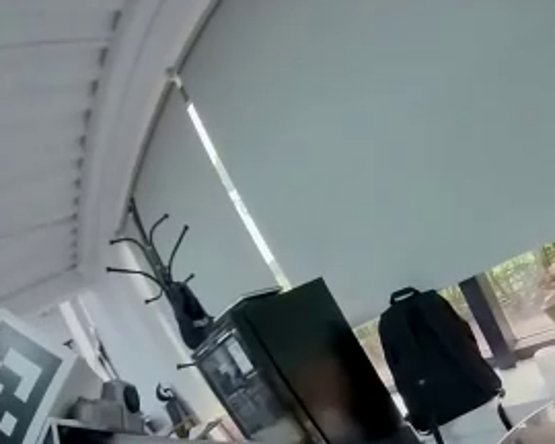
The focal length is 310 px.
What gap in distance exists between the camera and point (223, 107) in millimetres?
1809

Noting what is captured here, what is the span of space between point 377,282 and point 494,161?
0.65 meters

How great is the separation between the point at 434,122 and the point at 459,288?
0.61 m

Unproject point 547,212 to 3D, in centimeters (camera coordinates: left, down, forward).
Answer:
(-78.0, -9.4, 73.4)

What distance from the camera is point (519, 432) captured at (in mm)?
458

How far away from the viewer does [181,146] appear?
213.5 cm

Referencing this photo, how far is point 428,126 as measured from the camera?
1.01 metres

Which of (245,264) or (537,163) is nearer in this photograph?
(537,163)

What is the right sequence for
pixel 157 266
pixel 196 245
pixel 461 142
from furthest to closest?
pixel 196 245, pixel 157 266, pixel 461 142

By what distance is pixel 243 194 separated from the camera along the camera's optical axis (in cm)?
177.1

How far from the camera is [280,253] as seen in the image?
163.0 centimetres

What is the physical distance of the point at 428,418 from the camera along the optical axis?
2.658ft

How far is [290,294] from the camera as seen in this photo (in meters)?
1.04

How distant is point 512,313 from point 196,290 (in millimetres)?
2012

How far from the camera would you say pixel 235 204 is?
182.3cm

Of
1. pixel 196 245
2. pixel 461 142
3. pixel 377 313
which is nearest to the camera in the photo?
pixel 461 142

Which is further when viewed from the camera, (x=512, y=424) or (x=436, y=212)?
(x=436, y=212)

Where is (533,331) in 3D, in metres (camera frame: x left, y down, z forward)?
(-0.988, 0.377, 0.894)

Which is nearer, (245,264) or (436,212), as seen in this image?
(436,212)

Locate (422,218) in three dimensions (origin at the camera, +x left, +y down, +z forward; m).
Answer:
(-0.499, -0.034, 1.060)

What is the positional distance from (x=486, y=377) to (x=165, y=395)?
2922 mm

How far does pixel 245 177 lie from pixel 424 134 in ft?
3.13

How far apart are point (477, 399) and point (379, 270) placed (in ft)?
2.11
